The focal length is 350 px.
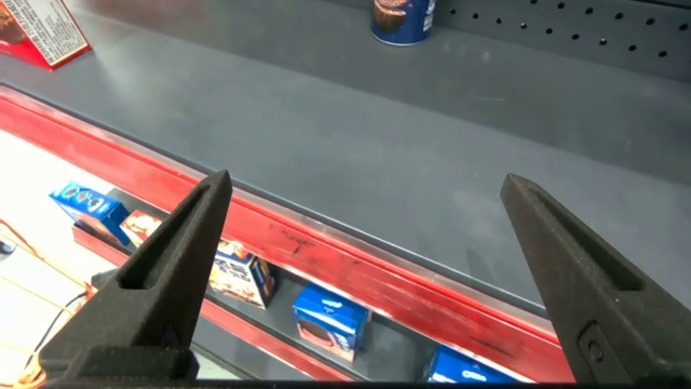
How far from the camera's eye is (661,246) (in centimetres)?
24.1

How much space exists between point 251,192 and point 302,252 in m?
0.058

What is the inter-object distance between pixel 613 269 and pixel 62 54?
460mm

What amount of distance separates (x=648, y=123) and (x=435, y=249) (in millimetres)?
249

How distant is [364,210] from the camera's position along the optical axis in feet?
0.835

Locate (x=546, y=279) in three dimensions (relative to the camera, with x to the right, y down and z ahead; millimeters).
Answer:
(56, 24, 97)

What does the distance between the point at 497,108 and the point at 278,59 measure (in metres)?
0.219

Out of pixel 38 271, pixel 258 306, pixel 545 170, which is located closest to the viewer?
pixel 545 170

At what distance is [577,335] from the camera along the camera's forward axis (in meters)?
0.084

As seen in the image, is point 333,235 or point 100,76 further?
point 100,76

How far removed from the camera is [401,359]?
550 millimetres

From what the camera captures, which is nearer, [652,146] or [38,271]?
[652,146]

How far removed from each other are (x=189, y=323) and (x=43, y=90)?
14.12 inches

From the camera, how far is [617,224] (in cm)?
25.1

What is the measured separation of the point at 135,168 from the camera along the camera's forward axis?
285 mm

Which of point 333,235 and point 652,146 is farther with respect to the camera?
point 652,146

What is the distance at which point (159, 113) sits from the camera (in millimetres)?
308

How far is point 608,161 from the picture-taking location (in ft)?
0.946

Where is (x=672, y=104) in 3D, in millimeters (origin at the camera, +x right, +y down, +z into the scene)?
(310, -84, 332)

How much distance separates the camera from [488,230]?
0.246 m

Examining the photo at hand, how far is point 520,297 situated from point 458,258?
0.043 m

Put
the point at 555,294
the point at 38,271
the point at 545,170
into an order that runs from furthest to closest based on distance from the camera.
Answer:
the point at 38,271
the point at 545,170
the point at 555,294

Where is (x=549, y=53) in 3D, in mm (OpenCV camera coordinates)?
(220, -150, 377)
